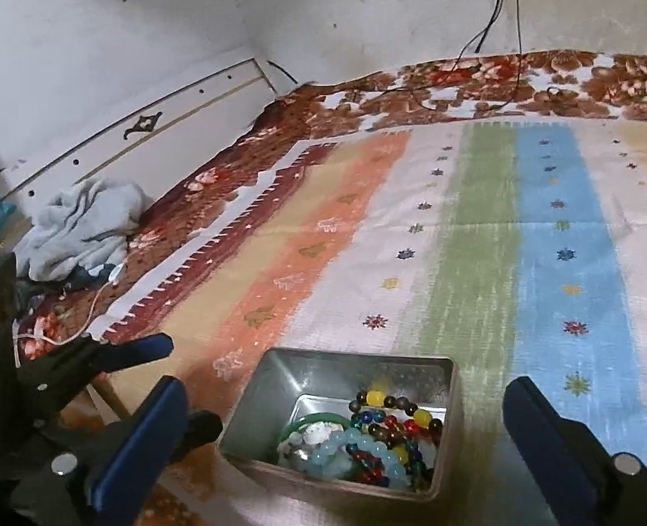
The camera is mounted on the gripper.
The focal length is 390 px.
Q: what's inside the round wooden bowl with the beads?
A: it's a rectangular metal tin, not a round wooden bowl
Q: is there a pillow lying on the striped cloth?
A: no, there's no pillow on it.
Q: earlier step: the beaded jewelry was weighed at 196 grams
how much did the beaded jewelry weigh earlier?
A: 196 grams
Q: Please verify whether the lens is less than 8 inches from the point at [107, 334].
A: nope
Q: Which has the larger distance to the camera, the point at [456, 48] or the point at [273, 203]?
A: The point at [456, 48] is deeper.
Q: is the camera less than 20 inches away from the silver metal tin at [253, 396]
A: yep
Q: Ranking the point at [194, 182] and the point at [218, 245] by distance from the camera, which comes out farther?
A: It's the point at [194, 182].
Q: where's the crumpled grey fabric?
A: it's on the left side of the bed, next to the white headboard.
